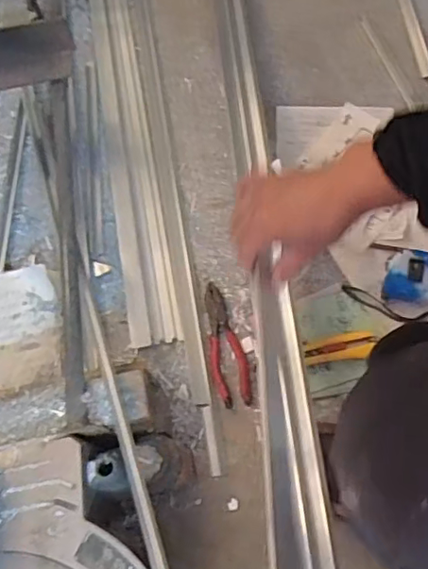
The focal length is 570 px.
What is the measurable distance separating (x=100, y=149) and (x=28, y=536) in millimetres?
597

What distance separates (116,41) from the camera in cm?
104.0

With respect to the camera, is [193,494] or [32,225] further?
[32,225]

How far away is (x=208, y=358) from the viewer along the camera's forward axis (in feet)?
2.470

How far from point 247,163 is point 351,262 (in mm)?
210

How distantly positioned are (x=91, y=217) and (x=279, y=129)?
1.044 ft

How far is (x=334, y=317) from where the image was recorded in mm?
743

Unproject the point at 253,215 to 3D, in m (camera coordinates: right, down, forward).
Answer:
(0.035, -0.060, 0.492)

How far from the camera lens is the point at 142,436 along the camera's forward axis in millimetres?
650

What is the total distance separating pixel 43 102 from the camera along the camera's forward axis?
0.968 meters

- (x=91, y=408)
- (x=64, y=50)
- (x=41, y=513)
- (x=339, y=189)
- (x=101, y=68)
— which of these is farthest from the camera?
(x=101, y=68)

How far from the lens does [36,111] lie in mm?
974

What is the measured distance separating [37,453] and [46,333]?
8.98 inches

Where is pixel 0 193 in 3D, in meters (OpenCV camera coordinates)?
(-0.330, -0.141, 0.919)

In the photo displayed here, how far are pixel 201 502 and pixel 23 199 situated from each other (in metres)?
0.541

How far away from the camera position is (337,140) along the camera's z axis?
87.3cm

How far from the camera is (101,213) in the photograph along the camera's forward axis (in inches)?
34.60

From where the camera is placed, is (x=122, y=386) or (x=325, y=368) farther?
(x=325, y=368)

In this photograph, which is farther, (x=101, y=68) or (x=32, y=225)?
(x=101, y=68)

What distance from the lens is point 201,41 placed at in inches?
39.09

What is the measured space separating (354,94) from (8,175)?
57.2 cm

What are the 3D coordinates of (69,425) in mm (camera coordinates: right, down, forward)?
(-151, 149, 616)

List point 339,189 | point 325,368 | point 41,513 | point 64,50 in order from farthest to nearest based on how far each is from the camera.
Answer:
point 64,50, point 325,368, point 41,513, point 339,189
